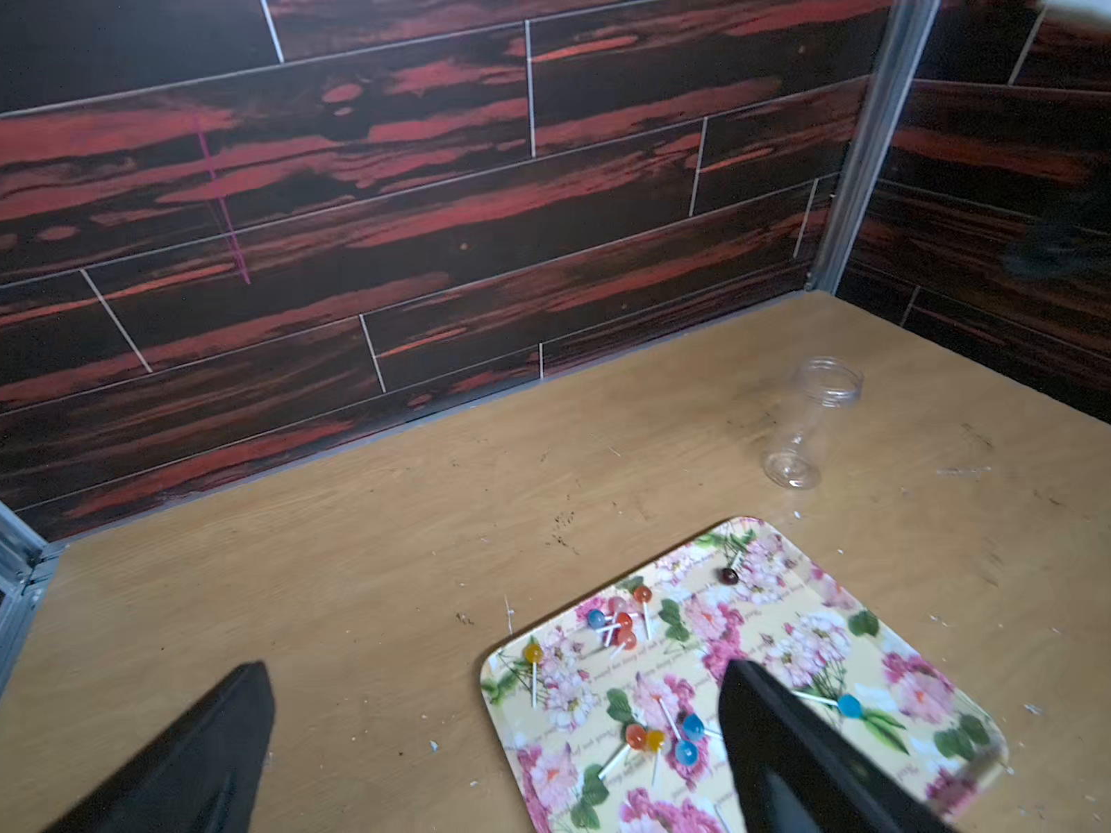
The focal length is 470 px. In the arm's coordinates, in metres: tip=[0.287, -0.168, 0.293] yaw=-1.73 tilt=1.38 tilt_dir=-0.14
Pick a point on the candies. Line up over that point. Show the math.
Candies: at (617, 623)
Spot straight below the gripper: below the picture
Gap right in the picture ~ 0.082 m
Gap up in the picture ~ 0.165 m
Picture right, in the arm's axes = (cos(yaw), sin(yaw)) = (cos(-1.73), sin(-1.73)) = (-0.159, -0.987)
Picture up, in the arm's axes = (-sin(yaw), cos(yaw)) = (0.987, -0.159)
Move = gap right * picture right + gap up * picture up = 0.082 * (-0.159, -0.987) + 0.165 * (0.987, -0.159) = (0.150, -0.107) m
Goal = tip + move = (0.287, -0.168) + (0.150, -0.107) = (0.437, -0.275) m
Length of the move = sqrt(0.150**2 + (-0.107)**2) = 0.184 m
Lined up before the move (within 0.02 m)? 0.184 >= 0.02, so no
